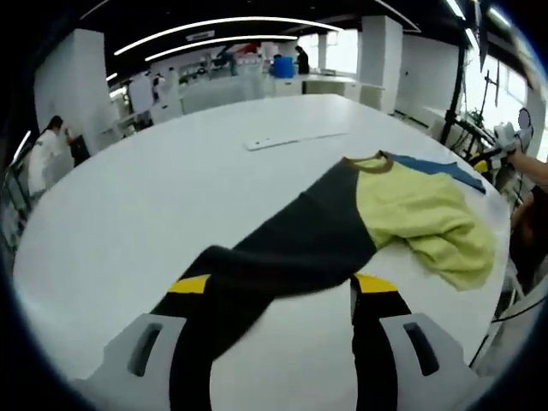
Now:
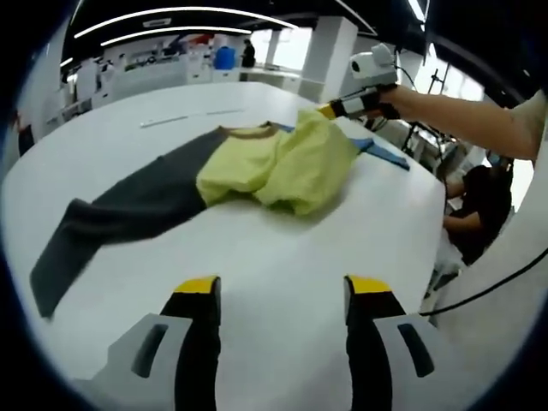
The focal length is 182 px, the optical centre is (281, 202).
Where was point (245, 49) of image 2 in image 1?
[298, 56]
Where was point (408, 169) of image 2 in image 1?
[484, 193]
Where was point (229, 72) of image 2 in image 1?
[292, 81]
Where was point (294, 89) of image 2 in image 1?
[356, 95]
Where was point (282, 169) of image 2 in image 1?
[430, 218]
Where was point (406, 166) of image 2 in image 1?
[483, 189]
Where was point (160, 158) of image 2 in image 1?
[303, 196]
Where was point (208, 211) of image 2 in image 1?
[379, 256]
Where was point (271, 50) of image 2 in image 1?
[322, 55]
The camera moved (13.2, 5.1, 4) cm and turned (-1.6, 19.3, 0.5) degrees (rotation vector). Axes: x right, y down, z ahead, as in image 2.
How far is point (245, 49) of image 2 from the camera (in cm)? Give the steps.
Match in image 1: (298, 56)
Lens distortion: too large to triangulate
Depth by eye ≈ 339.7 cm
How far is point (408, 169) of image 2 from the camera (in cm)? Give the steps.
Match in image 1: (484, 193)
Lens distortion: too large to triangulate
Depth by eye ≈ 42.0 cm
